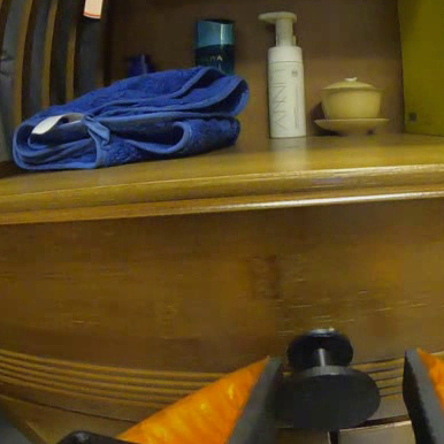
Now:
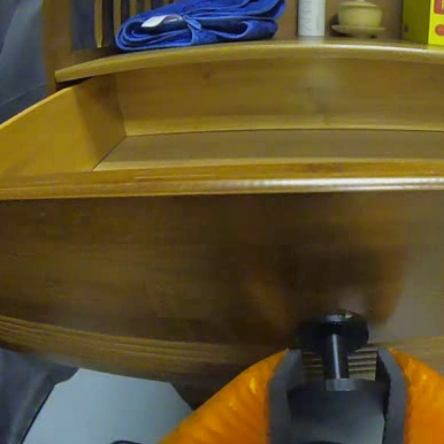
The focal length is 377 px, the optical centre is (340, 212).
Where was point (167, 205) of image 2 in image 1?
moved
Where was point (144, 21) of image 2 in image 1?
[36, 124]
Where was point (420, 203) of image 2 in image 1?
moved
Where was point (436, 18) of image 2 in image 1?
out of view
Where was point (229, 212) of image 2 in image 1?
moved
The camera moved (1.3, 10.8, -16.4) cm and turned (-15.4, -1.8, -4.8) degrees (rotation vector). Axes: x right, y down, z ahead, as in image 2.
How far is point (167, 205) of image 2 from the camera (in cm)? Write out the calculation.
Match in image 1: it moved, so can't triangulate
Estimated depth ≈ 11.0 cm
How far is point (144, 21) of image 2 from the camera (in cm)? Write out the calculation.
Match in image 1: (36, 124)
Lens distortion: too large to triangulate
Estimated depth ≈ 38.3 cm
